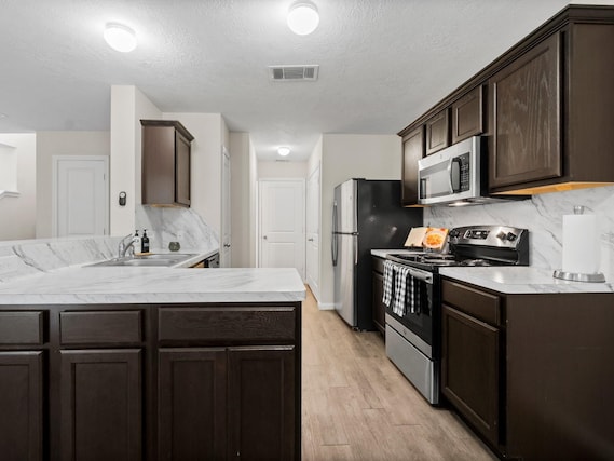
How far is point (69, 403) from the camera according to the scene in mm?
1360

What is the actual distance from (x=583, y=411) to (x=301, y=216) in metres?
5.64

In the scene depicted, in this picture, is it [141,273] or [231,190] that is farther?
[231,190]

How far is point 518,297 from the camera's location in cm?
169

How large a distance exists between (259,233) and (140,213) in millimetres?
3644

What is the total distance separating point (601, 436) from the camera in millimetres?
1709

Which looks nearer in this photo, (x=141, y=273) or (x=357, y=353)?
(x=141, y=273)

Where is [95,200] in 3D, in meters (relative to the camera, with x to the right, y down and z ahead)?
(-3.17, -0.45, 5.20)

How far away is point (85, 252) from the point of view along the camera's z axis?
8.20 ft

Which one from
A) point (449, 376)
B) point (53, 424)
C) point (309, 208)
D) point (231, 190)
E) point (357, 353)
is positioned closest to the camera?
point (53, 424)

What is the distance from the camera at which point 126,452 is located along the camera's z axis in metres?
1.37

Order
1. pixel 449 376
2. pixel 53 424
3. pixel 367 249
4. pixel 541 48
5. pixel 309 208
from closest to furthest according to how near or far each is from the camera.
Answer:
1. pixel 53 424
2. pixel 541 48
3. pixel 449 376
4. pixel 367 249
5. pixel 309 208

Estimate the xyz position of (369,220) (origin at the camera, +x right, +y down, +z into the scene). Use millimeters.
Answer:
(676, -105, 3896)

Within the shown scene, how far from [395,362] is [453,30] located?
8.12 feet

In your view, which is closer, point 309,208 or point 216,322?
point 216,322

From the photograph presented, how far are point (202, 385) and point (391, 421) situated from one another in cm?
131

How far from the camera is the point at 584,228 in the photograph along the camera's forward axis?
5.67ft

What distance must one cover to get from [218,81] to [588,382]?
3280 mm

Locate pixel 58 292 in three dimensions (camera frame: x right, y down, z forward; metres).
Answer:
(-1.00, 0.25, 1.40)

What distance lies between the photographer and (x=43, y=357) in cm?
137

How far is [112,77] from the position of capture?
3.06 metres

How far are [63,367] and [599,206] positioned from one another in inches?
103

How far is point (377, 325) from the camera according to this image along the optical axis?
3.76 meters
